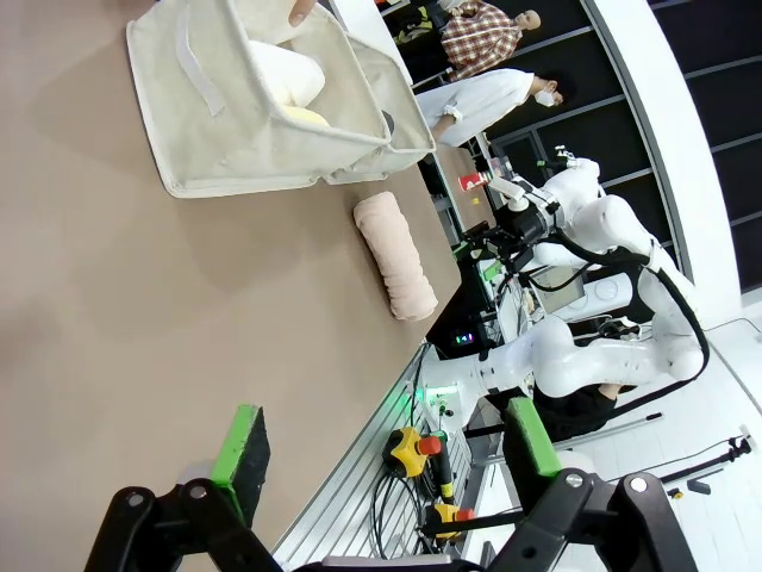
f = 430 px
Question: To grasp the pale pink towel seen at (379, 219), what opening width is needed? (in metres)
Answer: 0.065 metres

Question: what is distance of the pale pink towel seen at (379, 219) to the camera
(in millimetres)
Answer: 663 millimetres

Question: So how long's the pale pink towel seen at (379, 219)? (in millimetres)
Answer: 207 millimetres

